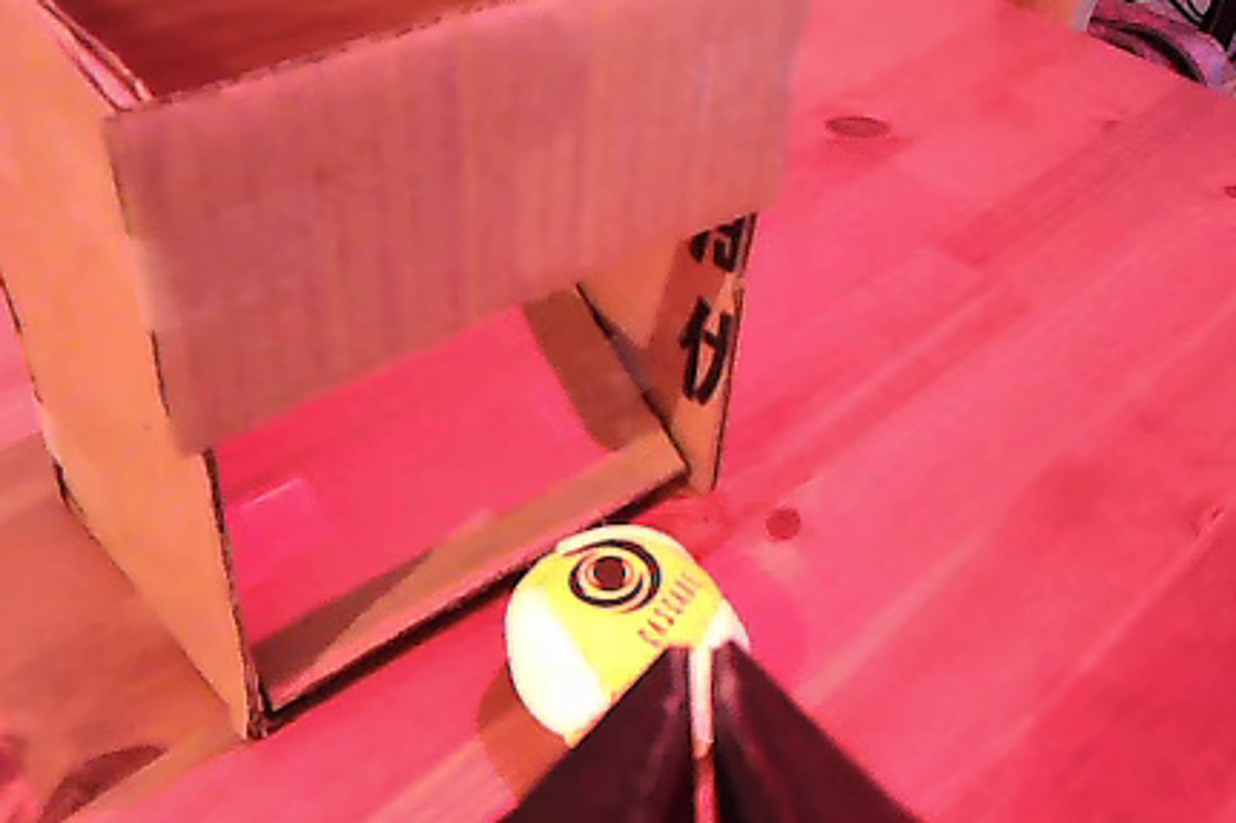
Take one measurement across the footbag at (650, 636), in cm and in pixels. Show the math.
Actual span ≈ 5.5 cm
Edge pixels: (505, 630), (746, 641)
Apparent span = √((746 - 505)² + (641 - 630)²) = 241 px
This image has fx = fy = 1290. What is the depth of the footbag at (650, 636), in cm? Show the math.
Distance = focal length · actual span / apparent span = 1290 · 5.5 / 241 = 29.4 cm
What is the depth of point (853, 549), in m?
0.372
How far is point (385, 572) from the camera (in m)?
0.333
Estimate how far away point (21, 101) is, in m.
0.243
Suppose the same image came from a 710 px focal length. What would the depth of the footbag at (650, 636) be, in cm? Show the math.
Distance = focal length · actual span / apparent span = 710 · 5.5 / 241 = 16.2 cm
